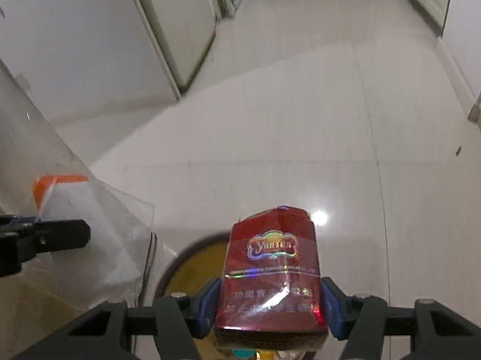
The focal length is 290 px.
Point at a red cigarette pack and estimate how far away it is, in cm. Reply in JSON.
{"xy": [270, 272], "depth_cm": 13.5}
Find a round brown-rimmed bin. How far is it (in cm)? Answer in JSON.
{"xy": [188, 272], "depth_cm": 45.6}
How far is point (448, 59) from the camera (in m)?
0.892
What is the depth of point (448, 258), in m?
0.619
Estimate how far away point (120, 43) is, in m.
0.760
